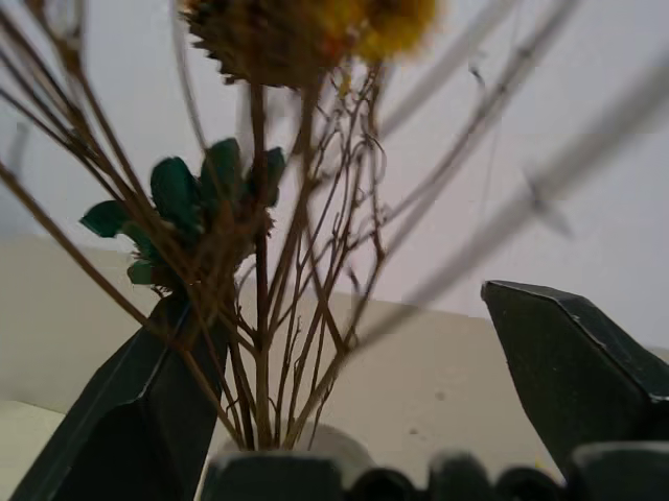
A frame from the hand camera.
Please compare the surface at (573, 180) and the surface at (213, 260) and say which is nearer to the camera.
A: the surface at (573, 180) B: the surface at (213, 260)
B
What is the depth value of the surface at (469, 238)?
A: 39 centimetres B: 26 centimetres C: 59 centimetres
C
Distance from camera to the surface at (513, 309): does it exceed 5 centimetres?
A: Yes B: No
A
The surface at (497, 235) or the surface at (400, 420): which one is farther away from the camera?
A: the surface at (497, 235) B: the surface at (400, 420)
A
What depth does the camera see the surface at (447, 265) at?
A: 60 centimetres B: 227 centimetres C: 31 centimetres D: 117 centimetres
A
